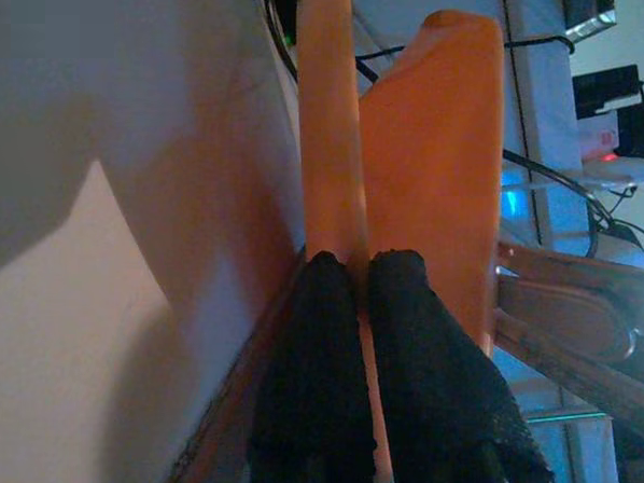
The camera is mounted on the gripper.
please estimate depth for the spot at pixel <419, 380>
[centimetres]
It's about 6 cm away.
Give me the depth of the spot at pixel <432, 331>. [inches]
Close to 3 in.
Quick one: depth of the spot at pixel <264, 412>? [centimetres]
Roughly 6 cm.
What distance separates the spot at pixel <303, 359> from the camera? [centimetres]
I'd say 7 cm.
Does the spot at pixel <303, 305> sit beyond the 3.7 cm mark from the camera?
Yep
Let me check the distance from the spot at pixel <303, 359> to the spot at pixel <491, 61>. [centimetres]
Just about 16 cm.
